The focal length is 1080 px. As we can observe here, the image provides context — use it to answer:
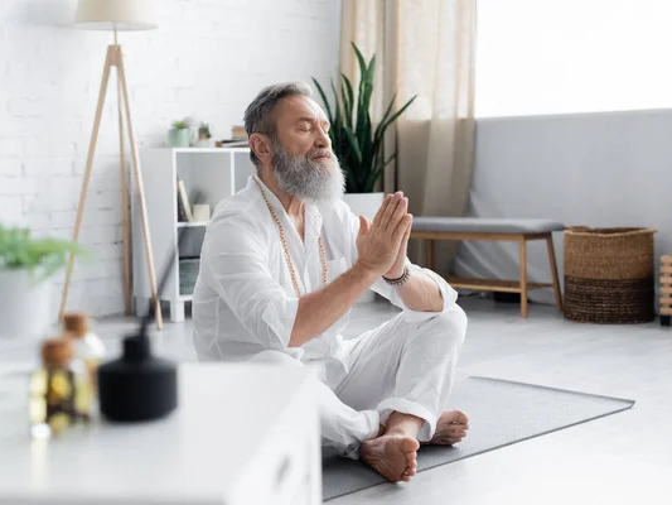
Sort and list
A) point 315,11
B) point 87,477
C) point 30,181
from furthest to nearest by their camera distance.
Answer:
point 315,11
point 30,181
point 87,477

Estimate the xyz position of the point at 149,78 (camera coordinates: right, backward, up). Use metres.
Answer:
(-0.90, -5.18, 0.84)

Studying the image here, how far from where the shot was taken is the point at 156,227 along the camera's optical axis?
16.8 feet

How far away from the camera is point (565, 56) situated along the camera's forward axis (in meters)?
5.19

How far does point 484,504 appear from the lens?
221 centimetres

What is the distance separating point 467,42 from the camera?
550 cm

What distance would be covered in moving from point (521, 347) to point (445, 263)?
164 cm

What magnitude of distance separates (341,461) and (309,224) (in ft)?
1.85

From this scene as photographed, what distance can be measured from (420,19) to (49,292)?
4551mm

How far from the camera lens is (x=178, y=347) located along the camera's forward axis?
4195 millimetres

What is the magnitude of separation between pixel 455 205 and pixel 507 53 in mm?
820

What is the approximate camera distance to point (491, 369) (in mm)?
3698

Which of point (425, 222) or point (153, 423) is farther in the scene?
point (425, 222)

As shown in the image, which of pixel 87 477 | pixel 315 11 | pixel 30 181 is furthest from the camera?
pixel 315 11

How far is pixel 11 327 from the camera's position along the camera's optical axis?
127cm

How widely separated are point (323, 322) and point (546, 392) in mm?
1336

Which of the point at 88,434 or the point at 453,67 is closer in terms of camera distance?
the point at 88,434

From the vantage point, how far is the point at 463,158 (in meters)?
5.61

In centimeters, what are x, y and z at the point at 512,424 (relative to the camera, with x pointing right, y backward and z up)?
(47, -289, -46)

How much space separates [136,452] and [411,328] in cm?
150

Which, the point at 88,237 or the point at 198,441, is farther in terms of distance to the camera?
the point at 88,237

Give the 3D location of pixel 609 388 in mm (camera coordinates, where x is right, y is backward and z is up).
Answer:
(850, -3342, -421)

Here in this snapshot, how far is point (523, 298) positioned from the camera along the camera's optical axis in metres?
4.90
